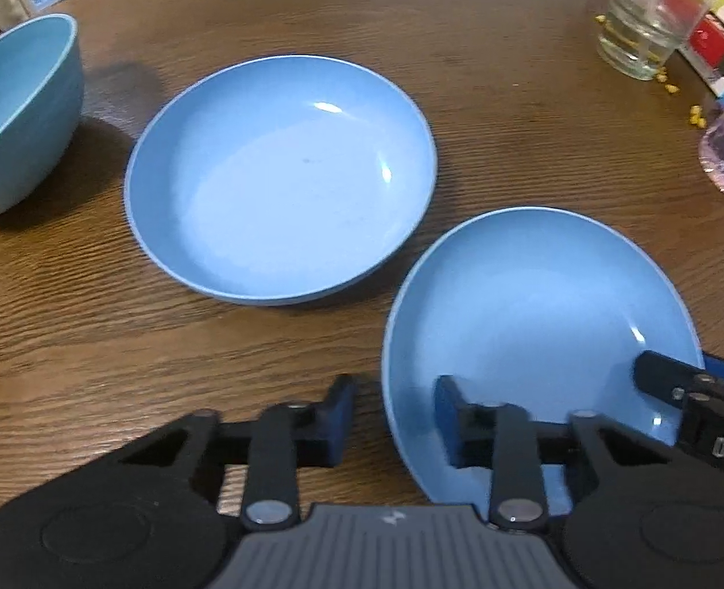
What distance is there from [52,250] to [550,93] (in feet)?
1.107

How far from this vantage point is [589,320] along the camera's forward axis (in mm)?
179

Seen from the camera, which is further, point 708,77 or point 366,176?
point 708,77

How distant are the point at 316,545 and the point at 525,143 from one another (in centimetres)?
24.7

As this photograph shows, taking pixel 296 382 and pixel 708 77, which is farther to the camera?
pixel 708 77

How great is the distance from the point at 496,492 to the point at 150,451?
0.071 m

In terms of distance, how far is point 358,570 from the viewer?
0.049 m

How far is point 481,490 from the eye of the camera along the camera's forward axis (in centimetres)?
15.1

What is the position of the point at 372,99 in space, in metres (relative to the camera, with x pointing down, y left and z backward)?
(-0.103, -0.004, -0.211)

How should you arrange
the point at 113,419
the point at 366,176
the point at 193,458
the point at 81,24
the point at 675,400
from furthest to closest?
the point at 81,24
the point at 366,176
the point at 113,419
the point at 675,400
the point at 193,458

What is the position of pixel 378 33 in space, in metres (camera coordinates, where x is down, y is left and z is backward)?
(-0.194, -0.009, -0.277)

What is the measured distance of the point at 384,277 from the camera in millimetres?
198

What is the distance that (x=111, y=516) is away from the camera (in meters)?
0.054

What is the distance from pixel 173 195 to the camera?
200 millimetres

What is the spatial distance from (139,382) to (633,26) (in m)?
0.415

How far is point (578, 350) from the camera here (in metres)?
0.175

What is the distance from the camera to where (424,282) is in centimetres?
17.2
